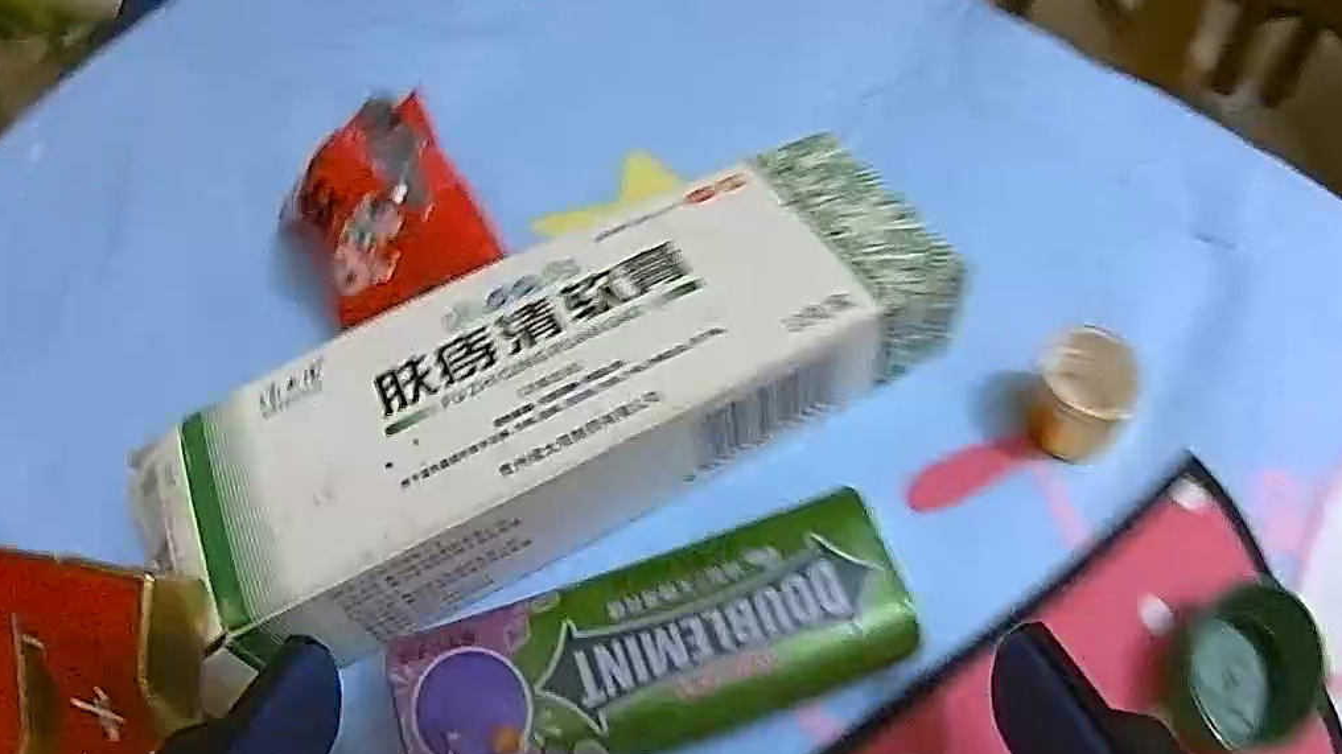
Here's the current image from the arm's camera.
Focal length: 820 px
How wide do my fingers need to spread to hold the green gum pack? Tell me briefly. Just about 30 mm.
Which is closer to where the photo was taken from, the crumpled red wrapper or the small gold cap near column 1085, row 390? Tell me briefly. Closer: the small gold cap
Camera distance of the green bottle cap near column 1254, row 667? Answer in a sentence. The green bottle cap near column 1254, row 667 sits about 114 mm away.
